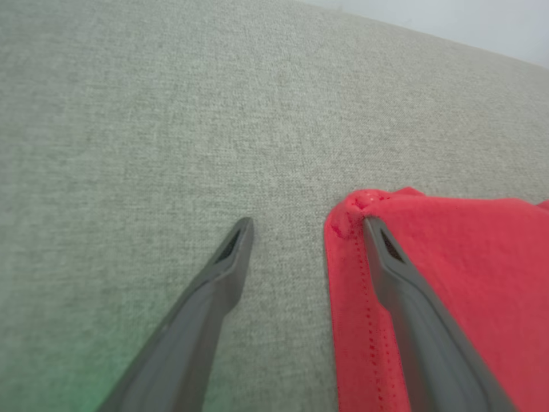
How far from the camera would you say the spot at pixel (397,308) is?
(A) 0.116m
(B) 0.071m
=> B
Figure out whether the spot at pixel (403,324) or the spot at pixel (392,22) is nearer the camera.
(A) the spot at pixel (392,22)
(B) the spot at pixel (403,324)
=> B
How far is the spot at pixel (20,329) from where the picture was taken?
(A) 0.075m
(B) 0.039m
=> A
Roughly how far is the spot at pixel (347,76) from the spot at pixel (20,329) in the actual scene?
(A) 0.167m
(B) 0.086m
=> A
Tell me the distance between the spot at pixel (397,308) and the spot at pixel (403,324).
=> 0.005m.
